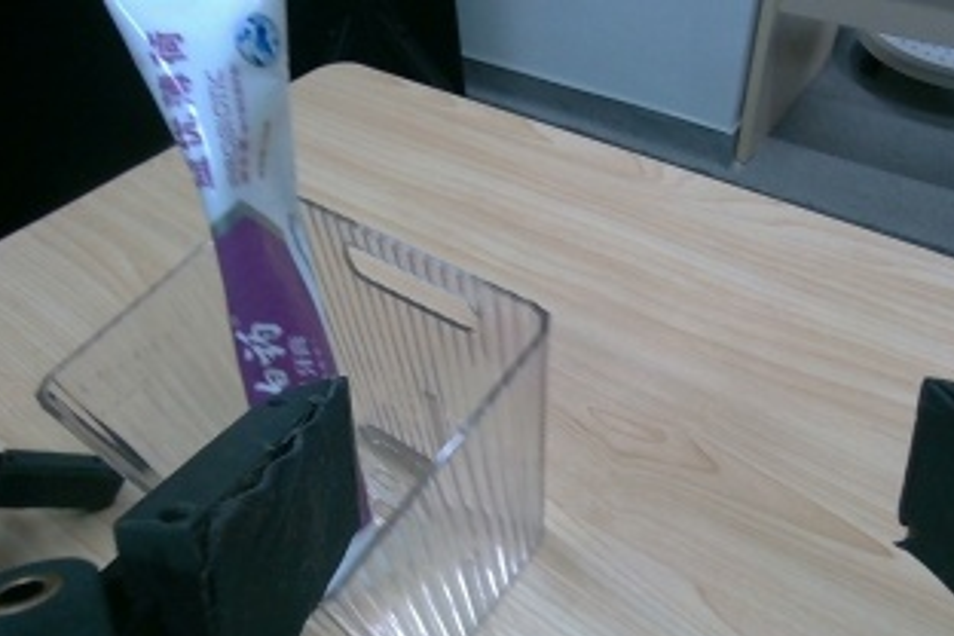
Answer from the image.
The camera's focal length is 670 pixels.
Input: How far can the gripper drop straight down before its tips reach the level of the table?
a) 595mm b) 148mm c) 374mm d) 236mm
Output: b
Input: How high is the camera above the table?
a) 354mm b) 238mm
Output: b
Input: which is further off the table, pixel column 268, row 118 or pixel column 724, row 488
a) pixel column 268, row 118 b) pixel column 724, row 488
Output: a
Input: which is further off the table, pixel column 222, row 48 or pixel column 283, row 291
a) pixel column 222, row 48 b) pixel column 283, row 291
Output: a
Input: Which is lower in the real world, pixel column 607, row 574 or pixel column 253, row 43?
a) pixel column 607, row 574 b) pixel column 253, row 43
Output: a
